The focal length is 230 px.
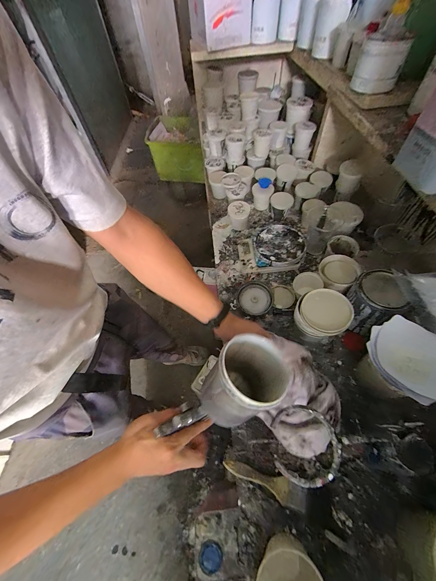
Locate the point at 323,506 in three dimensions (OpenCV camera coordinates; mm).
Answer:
(189, 386, 410)

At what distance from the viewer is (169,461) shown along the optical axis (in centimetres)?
33.3

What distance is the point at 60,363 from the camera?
1.037 feet

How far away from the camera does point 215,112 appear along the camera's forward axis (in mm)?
902

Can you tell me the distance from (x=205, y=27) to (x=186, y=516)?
5.792 ft

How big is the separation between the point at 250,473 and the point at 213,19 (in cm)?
122.2

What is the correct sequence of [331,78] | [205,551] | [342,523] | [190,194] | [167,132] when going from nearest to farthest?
[342,523], [205,551], [331,78], [167,132], [190,194]

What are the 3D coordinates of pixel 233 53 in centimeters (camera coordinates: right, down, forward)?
(5.8, -88.7, 85.7)

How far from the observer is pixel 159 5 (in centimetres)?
108.8

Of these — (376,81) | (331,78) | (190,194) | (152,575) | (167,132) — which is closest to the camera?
(376,81)

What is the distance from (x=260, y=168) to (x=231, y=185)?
15.6cm

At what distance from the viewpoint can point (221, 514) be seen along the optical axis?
1.752ft

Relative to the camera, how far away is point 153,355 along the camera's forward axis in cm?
94.2

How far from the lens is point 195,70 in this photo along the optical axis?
96.8cm

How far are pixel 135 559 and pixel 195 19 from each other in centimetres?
195.5

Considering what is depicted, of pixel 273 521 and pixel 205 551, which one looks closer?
pixel 273 521

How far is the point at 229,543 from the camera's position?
50.9 cm

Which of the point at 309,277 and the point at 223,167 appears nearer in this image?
the point at 309,277

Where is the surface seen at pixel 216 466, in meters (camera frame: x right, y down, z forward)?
(-0.008, 0.774, 1.003)

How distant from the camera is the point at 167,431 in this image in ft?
1.135

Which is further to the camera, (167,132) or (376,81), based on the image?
(167,132)

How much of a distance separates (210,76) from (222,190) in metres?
0.559

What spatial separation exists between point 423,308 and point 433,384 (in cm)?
13.4
